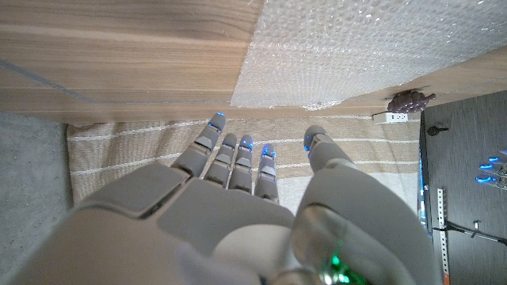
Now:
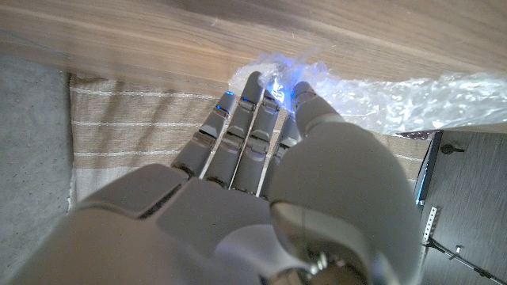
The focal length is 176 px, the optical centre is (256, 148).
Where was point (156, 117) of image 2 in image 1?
[159, 151]
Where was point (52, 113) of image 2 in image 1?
[50, 167]
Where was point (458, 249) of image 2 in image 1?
[476, 225]
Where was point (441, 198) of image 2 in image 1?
[443, 178]
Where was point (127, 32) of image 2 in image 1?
[158, 37]
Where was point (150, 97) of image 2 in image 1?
[150, 132]
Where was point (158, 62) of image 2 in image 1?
[173, 79]
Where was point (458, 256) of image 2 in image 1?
[478, 231]
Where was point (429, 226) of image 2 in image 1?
[441, 208]
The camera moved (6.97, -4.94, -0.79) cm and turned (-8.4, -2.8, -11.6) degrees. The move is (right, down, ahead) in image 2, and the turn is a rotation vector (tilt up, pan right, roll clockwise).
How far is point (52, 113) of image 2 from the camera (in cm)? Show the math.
In image 1: (50, 167)
Lens distortion: small
Without the rotation = (50, 167) rotated by (8.4, 2.8, 11.6) degrees = (70, 102)
Parallax in x = 70 − 52 = 18 px
Pixels from centre = 70 − 256 = -186 px
Depth = (focal length × move right − pixels from centre × move ahead) ÷ parallax = (176 × 6.97 − (-186) × (-0.79)) ÷ 18 = (1226.72 − 146.94) ÷ 18 = 1079.78 ÷ 18 = 60.0 cm
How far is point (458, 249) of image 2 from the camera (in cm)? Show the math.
In image 1: (476, 225)
Lens distortion: small, but non-square pixels can throw off triangulation
Depth ≈ 150.7 cm
